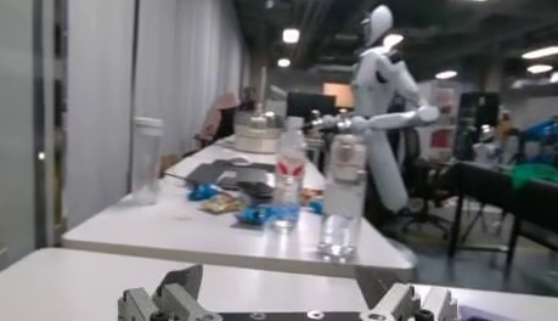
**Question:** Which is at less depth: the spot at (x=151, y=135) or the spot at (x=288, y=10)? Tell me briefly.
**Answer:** Looks like the spot at (x=151, y=135).

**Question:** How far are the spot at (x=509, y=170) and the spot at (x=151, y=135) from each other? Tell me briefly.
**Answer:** Looks like 95.3 in.

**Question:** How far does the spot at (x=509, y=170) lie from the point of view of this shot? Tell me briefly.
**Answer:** Approximately 101.5 in.

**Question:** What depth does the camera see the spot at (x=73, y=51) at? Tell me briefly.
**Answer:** Looks like 81.3 in.

